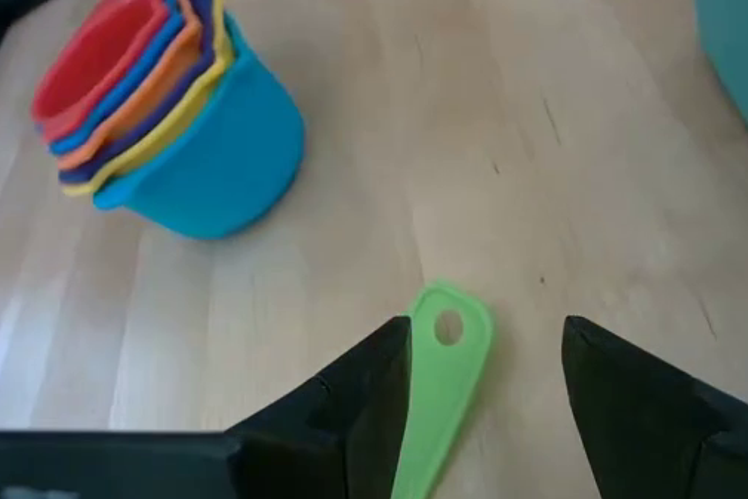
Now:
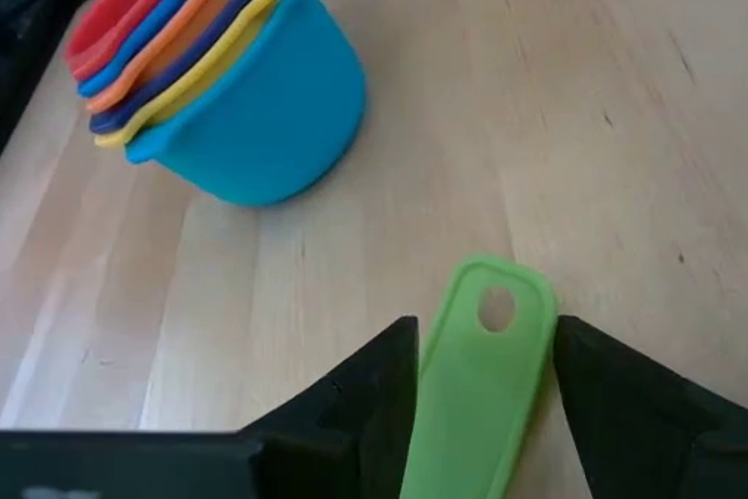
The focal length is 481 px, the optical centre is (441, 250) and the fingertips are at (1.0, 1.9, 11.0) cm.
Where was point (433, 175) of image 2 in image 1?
[359, 212]
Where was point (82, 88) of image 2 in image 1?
[54, 146]
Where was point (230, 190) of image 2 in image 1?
[186, 225]
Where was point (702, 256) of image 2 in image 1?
[556, 278]
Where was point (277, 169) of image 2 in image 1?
[227, 205]
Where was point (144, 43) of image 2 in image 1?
[110, 112]
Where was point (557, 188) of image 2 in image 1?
[457, 224]
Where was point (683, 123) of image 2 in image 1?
[549, 173]
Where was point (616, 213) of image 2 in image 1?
[499, 245]
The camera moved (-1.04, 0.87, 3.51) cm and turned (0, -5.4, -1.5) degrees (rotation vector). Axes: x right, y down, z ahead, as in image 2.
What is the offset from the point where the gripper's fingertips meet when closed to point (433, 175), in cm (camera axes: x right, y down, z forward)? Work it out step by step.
In image 1: (359, 212)
Lens distortion: small
With the camera's turn undone = (359, 212) rotated by (0, 5.4, 1.5) degrees = (406, 211)
Disparity in y = 211 - 175 = 36 px
Pixels from centre = 211 - 250 = -39 px
Depth = (focal length * move down - pixels from centre * move ahead) / disparity = (481 * 0.87 - (-39) * 3.51) / 36 = (418.47 - (-136.89)) / 36 = 555.36 / 36 = 15.4 cm
Right of the camera = (x - centre x) * depth / focal length = (433 - 441) * 15.4 / 481 = -0.3 cm
Down from the camera = (y - centre y) * depth / focal length = (175 - 250) * 15.4 / 481 = -2.4 cm
From the fingertips = (right, down, depth) - fingertips = (-0.3, -2.4, 15.4) - (1.0, 1.9, 11.0) = (-1.3, -4.3, 4.4) cm
Between the fingers? no
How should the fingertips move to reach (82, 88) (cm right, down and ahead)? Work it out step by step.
In image 1: (54, 146)
Lens distortion: small
With the camera's turn undone = (54, 146) rotated by (0, 5.4, 1.5) degrees = (126, 144)
Disparity in y = 144 - 88 = 56 px
Pixels from centre = 144 - 250 = -106 px
Depth = (focal length * move down - pixels from centre * move ahead) / disparity = (481 * 0.87 - (-106) * 3.51) / 56 = (418.47 - (-372.06)) / 56 = 790.53 / 56 = 14.1 cm
Right of the camera ~ -10.7 cm
Down from the camera ~ -4.8 cm
From the fingertips = (right, down, depth) - fingertips = (-10.7, -4.8, 14.1) - (1.0, 1.9, 11.0) = (-11.7, -6.7, 3.1) cm
Between the fingers? no
